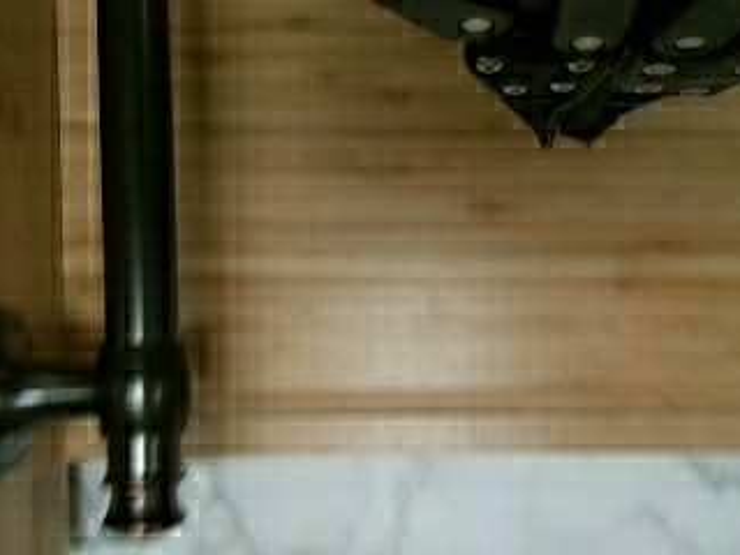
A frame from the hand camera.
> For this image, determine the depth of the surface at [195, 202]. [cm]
29.3 centimetres
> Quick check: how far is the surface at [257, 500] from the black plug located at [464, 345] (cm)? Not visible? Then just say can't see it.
can't see it
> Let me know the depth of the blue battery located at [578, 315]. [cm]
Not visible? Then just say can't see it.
can't see it
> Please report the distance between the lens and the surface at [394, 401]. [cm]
28.5 centimetres
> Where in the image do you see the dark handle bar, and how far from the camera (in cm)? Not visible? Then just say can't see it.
[132, 230], 22.7 centimetres
